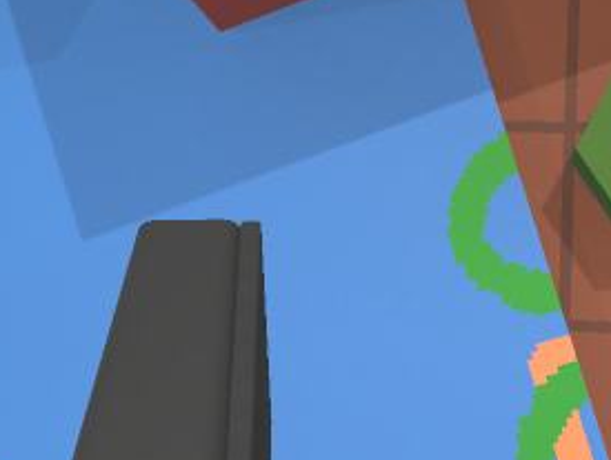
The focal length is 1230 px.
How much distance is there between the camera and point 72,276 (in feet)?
0.411

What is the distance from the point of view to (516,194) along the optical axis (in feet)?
0.391

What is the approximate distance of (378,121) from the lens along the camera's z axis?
122 mm

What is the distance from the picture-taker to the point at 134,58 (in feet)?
0.415

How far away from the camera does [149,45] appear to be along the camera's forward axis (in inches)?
4.98
